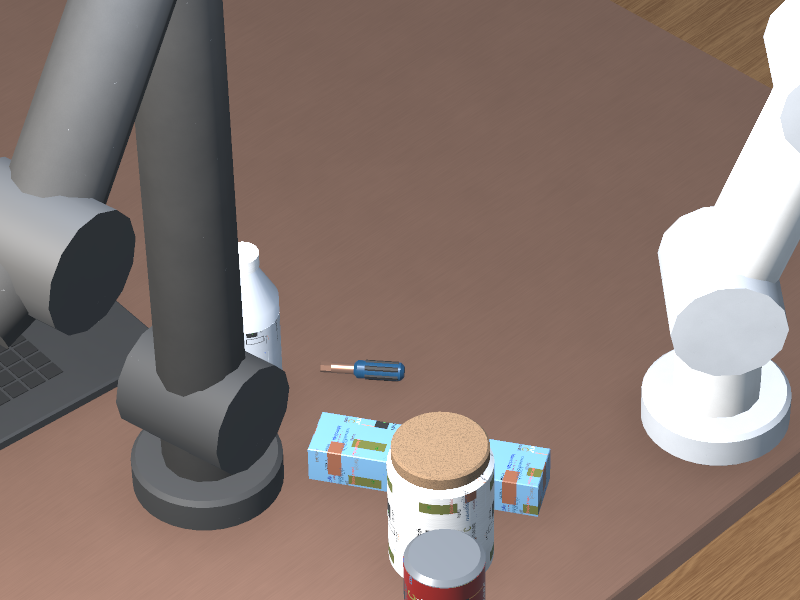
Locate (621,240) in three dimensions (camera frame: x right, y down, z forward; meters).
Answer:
(0.206, -0.055, 3.371)

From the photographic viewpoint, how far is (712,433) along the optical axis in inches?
122.87

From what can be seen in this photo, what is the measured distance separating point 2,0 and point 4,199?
104.2 centimetres

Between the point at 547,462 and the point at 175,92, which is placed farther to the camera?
the point at 547,462

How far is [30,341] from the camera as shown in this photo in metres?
3.257

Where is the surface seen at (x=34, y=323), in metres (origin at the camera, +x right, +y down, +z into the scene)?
(-0.331, 0.021, 3.276)

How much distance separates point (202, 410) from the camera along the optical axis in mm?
3012

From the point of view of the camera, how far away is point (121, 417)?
307.9 centimetres

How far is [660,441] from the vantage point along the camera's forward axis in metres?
3.149

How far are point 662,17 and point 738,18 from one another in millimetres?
99

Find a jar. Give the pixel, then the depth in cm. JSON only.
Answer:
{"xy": [439, 482], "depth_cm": 294.8}

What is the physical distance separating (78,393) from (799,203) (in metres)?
0.673

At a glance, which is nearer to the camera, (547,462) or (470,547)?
(470,547)

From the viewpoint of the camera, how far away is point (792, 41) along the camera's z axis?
2917 millimetres

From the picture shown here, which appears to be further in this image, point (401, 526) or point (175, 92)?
point (401, 526)

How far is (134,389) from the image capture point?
304.5cm

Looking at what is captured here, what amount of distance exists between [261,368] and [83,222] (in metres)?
0.423

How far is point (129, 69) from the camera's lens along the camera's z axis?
8.779 feet
